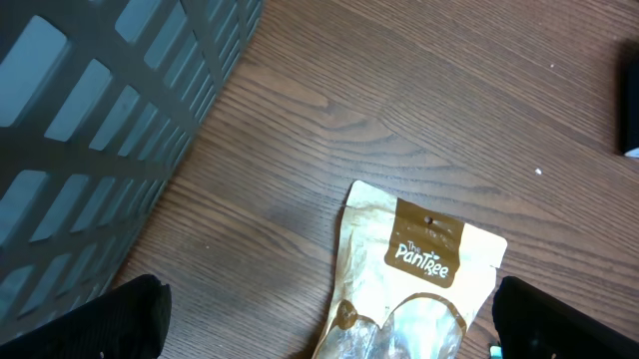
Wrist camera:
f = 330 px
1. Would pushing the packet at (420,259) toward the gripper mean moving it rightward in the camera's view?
no
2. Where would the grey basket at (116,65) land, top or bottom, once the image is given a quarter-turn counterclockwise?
bottom
